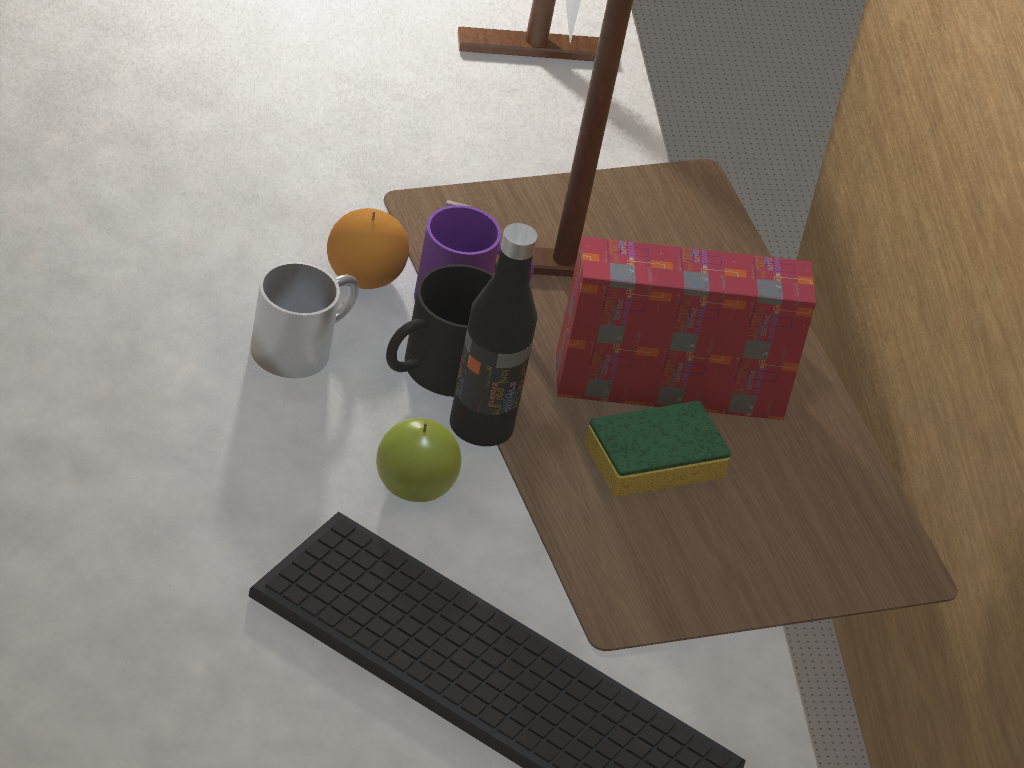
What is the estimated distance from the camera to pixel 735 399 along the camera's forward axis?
3649mm

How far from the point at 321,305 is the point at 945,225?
2.592 ft

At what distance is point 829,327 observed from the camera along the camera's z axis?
451.8cm

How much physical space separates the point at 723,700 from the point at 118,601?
53.0cm

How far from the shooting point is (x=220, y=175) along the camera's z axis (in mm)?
3809

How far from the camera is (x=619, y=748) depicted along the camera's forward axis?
3310mm

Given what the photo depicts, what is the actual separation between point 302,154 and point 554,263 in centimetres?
28.3

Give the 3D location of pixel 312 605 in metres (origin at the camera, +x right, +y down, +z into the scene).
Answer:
(-0.172, 0.191, 3.378)

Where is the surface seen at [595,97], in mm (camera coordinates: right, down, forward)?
(77, -265, 3629)

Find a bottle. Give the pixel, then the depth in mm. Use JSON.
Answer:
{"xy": [497, 346], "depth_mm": 3497}

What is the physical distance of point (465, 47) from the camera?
4003 mm

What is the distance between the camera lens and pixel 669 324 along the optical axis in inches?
141.14

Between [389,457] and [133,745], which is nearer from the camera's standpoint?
[133,745]

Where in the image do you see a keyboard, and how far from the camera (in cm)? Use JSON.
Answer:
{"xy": [472, 659], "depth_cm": 336.0}

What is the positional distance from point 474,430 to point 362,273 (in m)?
0.211

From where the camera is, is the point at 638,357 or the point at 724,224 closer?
the point at 638,357

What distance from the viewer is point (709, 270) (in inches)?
140.92

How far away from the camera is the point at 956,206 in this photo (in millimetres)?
4064
